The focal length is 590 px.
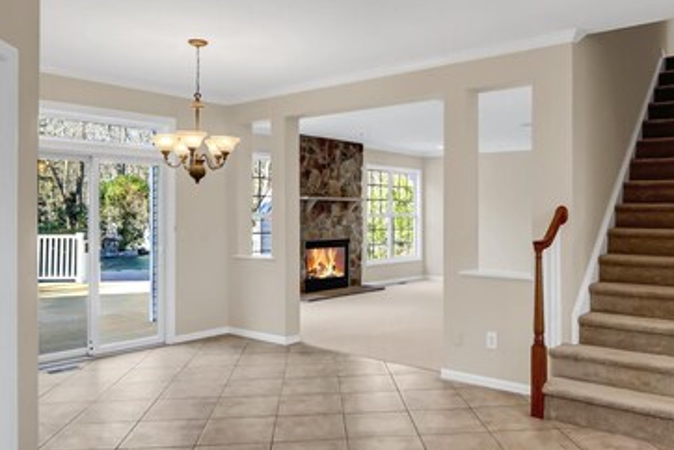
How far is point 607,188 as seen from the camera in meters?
4.70

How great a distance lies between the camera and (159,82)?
5899mm

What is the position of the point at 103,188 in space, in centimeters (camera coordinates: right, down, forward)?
(-223, -36, 597)

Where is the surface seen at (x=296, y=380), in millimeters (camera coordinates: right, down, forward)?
(-308, 1270, 4956)

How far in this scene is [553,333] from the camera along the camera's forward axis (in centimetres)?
417

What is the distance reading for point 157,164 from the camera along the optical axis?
6243mm

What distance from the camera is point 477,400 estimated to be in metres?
4.28

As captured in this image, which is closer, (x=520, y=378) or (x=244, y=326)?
(x=520, y=378)

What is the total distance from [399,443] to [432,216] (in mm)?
9131

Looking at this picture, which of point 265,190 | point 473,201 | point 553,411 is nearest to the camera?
point 553,411

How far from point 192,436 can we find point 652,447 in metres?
2.77

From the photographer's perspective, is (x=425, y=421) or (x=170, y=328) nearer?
(x=425, y=421)

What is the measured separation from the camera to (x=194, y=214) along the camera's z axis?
6.39m

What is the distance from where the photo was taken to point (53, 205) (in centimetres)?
625

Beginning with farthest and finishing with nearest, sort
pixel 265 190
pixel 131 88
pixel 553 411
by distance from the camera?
1. pixel 265 190
2. pixel 131 88
3. pixel 553 411

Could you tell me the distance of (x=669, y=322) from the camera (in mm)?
3894

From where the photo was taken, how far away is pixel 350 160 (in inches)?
424

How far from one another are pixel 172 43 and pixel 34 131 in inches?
76.9

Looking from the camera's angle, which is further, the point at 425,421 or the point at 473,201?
the point at 473,201

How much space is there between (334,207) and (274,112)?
446cm

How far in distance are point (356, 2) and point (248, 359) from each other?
11.3ft

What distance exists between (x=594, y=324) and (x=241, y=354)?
3.30 m

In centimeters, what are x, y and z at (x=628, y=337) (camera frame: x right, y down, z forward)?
(202, 78, 394)
